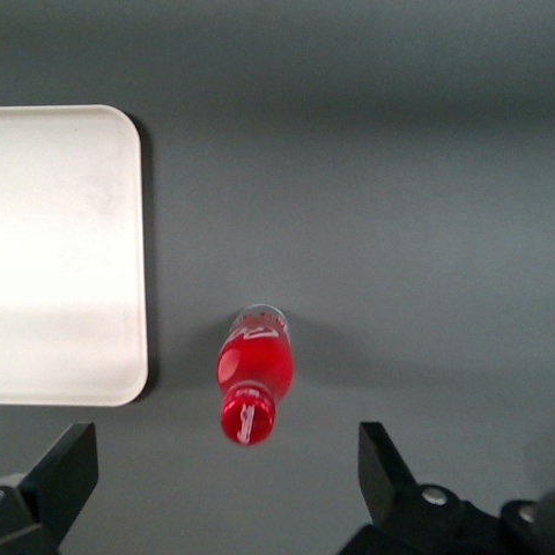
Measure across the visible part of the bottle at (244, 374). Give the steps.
Physical span ~ 4.7 cm
Endpoints: (216, 374), (291, 374)
Span in pixels = 291 - 216 = 75 px
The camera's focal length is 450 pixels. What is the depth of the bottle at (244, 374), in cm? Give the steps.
Distance = focal length * physical span / span in pixels = 450 * 4.7 / 75 = 28.2 cm
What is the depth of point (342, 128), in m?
0.380
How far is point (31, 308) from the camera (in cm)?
40.7
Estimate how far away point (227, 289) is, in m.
0.400
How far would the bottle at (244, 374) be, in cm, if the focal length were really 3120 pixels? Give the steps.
Distance = focal length * physical span / span in pixels = 3120 * 4.7 / 75 = 195.5 cm
